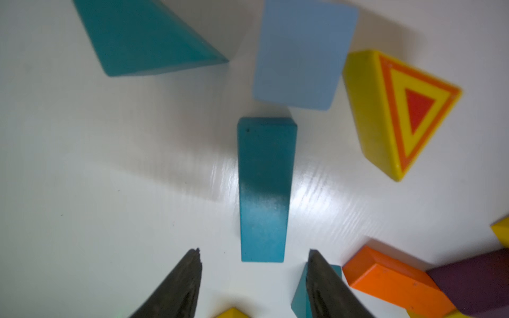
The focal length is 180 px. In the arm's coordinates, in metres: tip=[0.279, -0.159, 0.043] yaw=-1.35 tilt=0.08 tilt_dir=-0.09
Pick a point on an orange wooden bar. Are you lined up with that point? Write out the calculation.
Orange wooden bar: pixel (377, 274)
Where the gripper would land: (253, 235)
Offset right in the image ≈ 0.086 m
Offset up in the image ≈ -0.035 m
Image right, in the arm's axes = (cos(yaw), sin(yaw)) = (cos(-1.35), sin(-1.35)) = (0.219, -0.976)
Image up, in the arm's axes = (-sin(yaw), cos(yaw)) = (0.976, 0.219)
Move = offset right · image right + offset up · image up = 0.086 · (0.219, -0.976) + (-0.035) · (0.976, 0.219) = (-0.015, -0.092) m
New position = tip + move = (0.279, -0.159) + (-0.015, -0.092) = (0.264, -0.251) m
Length of the move = √((-0.015)² + (-0.092)²) = 0.093 m
Lined up (within 0.02 m)? 0.093 ≥ 0.02, so no
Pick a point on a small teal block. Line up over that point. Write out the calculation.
Small teal block: pixel (267, 136)
Where the gripper would land: (253, 235)
Offset right in the image ≈ 0.007 m
Offset up in the image ≈ 0.059 m
Image right, in the arm's axes = (cos(yaw), sin(yaw)) = (cos(-1.35), sin(-1.35)) = (0.219, -0.976)
Image up, in the arm's axes = (-sin(yaw), cos(yaw)) = (0.976, 0.219)
Move = offset right · image right + offset up · image up = 0.007 · (0.219, -0.976) + 0.059 · (0.976, 0.219) = (0.059, 0.006) m
New position = tip + move = (0.279, -0.159) + (0.059, 0.006) = (0.338, -0.153) m
Length of the move = √(0.059² + 0.006²) = 0.059 m
Lined up to begin with (within 0.02 m)? 0.059 ≥ 0.02, so no
